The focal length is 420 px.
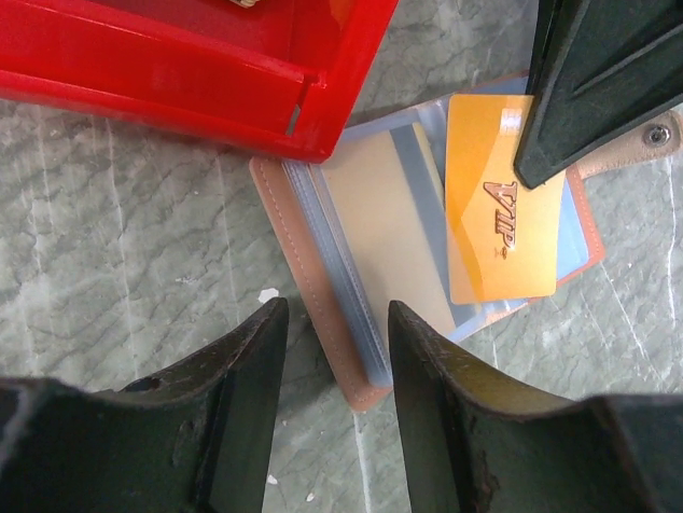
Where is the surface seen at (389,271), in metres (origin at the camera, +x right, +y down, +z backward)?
(0.018, 0.005, -0.160)

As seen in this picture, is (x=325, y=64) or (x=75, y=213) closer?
(x=325, y=64)

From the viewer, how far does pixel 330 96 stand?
0.12m

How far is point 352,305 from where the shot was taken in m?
0.16

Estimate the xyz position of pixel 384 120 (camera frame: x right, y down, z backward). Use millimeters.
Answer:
(17, -53, -166)

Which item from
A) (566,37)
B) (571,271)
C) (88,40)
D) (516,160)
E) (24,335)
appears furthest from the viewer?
(571,271)

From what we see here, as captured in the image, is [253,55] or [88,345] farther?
[88,345]

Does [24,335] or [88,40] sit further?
[24,335]

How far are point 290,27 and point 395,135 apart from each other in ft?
0.19

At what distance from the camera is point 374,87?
0.585 feet

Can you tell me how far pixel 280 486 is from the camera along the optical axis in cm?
15.7

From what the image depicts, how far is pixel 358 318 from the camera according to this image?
158mm

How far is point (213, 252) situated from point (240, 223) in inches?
0.57

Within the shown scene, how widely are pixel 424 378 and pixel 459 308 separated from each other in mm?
90

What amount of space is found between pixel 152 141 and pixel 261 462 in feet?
0.36

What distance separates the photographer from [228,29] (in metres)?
0.15

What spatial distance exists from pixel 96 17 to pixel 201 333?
98mm

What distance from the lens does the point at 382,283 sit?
15.8cm

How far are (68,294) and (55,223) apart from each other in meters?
0.02

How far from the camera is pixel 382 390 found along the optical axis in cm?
16.4

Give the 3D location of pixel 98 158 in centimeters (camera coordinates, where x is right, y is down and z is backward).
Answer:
(-8.0, -3.2, -13.7)

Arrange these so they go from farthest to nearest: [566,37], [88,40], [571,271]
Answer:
[571,271]
[566,37]
[88,40]

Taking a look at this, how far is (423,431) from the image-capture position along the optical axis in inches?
3.57
